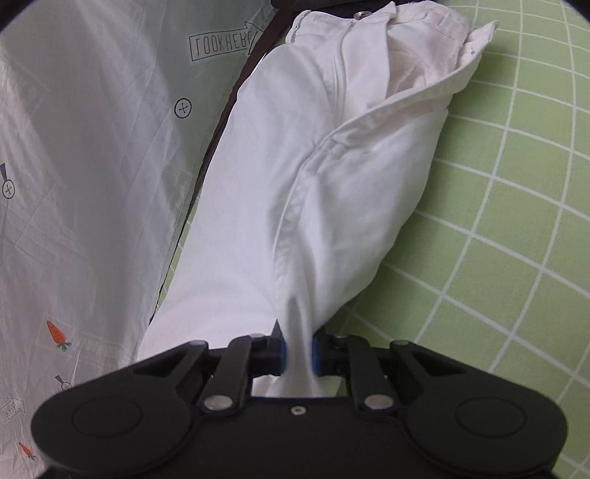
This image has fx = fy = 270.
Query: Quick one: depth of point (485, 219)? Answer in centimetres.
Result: 12.3
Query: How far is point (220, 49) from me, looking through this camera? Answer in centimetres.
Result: 29.3
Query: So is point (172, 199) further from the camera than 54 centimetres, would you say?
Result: no
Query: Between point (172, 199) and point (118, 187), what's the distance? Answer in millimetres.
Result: 85
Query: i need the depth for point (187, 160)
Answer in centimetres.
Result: 34.7
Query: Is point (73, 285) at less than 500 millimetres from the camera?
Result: yes
